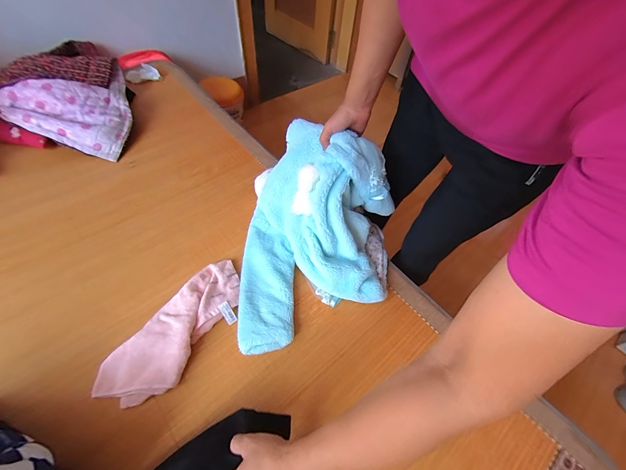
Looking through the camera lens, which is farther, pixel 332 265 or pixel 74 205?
pixel 74 205

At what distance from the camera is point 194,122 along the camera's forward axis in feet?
3.327

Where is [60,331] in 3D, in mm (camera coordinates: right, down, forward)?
(-537, 205, 599)

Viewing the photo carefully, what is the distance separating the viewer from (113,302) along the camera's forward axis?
639mm

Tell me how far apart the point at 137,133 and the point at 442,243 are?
3.258ft

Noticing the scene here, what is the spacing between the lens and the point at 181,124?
1003 mm

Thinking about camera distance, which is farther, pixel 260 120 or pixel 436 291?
pixel 260 120

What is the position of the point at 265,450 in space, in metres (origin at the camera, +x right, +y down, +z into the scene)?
(-0.058, 0.265, 0.345)

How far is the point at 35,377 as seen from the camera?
0.543 metres

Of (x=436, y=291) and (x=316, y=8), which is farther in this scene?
(x=316, y=8)

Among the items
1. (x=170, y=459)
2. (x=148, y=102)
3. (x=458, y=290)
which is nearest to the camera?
(x=170, y=459)

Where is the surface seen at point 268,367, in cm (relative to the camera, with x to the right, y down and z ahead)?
(-9.1, 27.2, 57.7)

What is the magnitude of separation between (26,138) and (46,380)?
752mm

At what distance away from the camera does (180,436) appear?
503 millimetres

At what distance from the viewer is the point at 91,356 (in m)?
0.574

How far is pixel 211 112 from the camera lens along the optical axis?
1060mm

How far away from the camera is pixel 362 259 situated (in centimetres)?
67.2

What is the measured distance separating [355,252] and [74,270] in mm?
681

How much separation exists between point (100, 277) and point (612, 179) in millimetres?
863

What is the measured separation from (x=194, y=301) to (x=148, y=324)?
0.101 meters

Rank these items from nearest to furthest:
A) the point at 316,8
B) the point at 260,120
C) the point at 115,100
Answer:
the point at 115,100 < the point at 260,120 < the point at 316,8

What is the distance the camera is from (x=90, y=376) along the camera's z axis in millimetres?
555

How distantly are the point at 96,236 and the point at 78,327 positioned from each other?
0.786 feet
